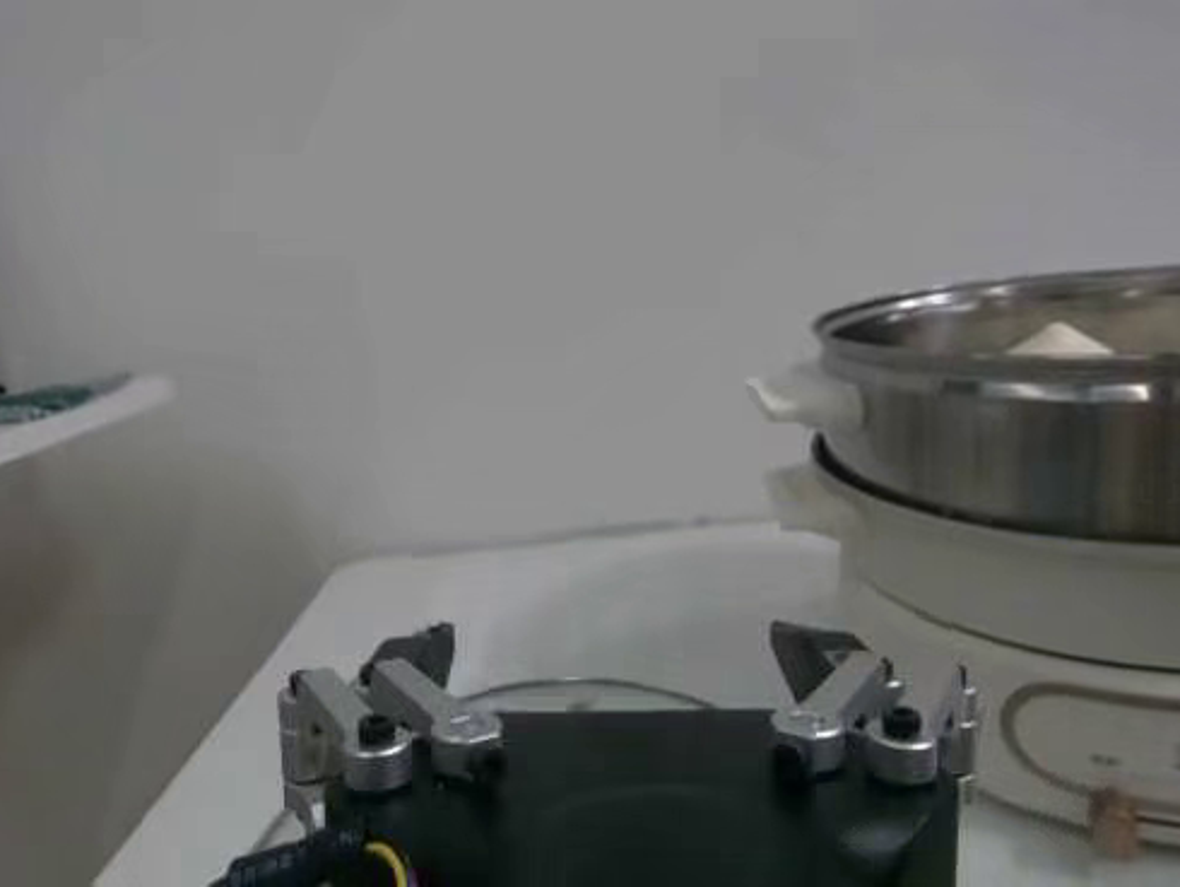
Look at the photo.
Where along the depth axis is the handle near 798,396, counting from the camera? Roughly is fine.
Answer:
40cm
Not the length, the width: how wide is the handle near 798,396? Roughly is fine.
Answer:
5cm
